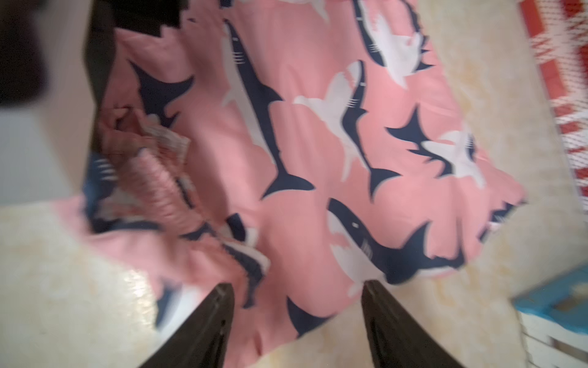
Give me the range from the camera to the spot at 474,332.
I'd say 243 millimetres.
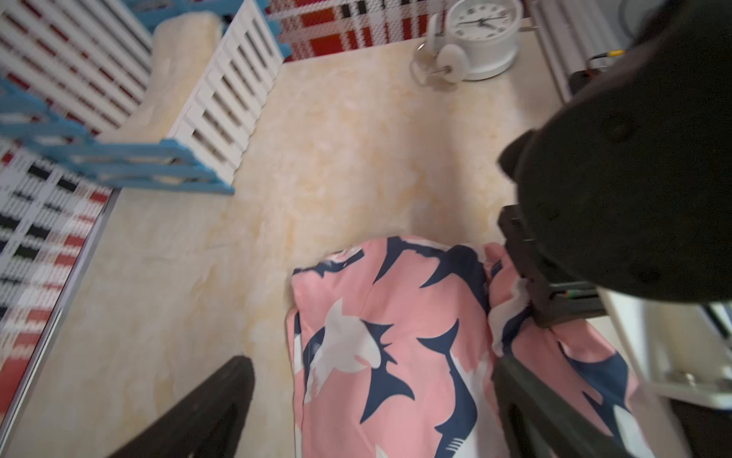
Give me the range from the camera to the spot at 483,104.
I'd say 373 millimetres.
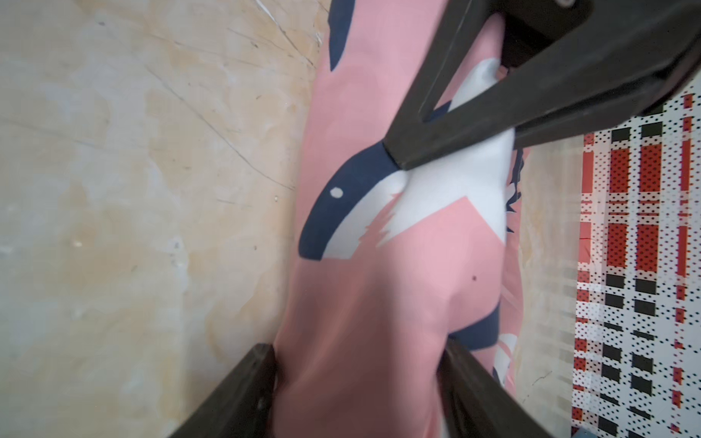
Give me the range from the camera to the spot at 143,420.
I'd say 96 millimetres.
